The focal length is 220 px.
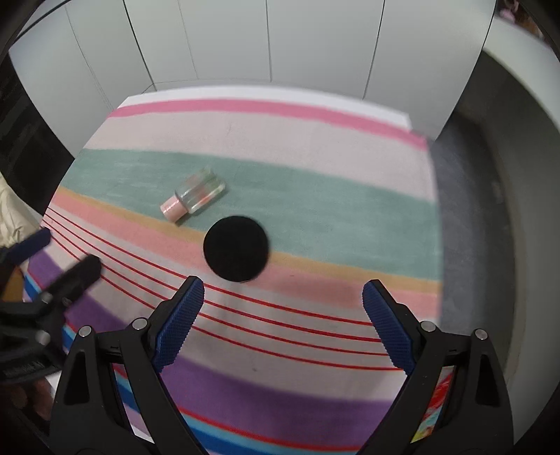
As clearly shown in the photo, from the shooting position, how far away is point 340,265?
0.17 m

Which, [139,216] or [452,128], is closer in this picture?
[139,216]

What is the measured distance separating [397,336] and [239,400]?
0.13 meters

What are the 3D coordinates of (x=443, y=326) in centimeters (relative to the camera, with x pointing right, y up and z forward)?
(55.5, -36.1, 51.0)

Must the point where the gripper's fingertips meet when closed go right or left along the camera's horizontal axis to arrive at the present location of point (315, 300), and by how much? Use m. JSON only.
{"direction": "right", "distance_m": 0.025}

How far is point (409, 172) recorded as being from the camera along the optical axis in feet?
0.68

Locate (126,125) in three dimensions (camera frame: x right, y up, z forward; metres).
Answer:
(-0.262, 0.161, 0.270)

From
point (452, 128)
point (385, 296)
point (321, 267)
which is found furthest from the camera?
point (452, 128)

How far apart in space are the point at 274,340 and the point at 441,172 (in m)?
1.03

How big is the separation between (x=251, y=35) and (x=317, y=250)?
104.3cm

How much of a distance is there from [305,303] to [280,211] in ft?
0.27

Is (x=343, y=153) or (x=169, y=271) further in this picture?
(x=343, y=153)

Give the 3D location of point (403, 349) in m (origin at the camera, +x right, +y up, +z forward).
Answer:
(0.047, -0.049, 0.061)

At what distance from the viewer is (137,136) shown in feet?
0.83

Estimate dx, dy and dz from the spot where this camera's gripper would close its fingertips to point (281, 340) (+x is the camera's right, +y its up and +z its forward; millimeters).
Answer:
(-1, -53, 14)

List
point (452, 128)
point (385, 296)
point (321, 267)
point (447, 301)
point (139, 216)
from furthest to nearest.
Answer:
point (452, 128) → point (447, 301) → point (139, 216) → point (321, 267) → point (385, 296)

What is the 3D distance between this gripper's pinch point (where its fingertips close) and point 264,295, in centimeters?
3.9

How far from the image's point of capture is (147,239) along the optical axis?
0.594 feet

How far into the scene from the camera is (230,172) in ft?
0.69

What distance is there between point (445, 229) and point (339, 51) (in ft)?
2.79

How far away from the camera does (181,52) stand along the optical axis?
2.767 ft

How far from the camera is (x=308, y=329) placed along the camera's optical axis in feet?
0.48

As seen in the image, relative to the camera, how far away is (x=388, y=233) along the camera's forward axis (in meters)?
0.18

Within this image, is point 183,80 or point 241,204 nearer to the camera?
point 241,204

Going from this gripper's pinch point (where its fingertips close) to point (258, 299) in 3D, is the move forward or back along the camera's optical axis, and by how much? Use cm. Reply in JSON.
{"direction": "forward", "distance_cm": 2.8}

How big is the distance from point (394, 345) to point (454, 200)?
0.97 m

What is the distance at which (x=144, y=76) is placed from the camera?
98.7cm
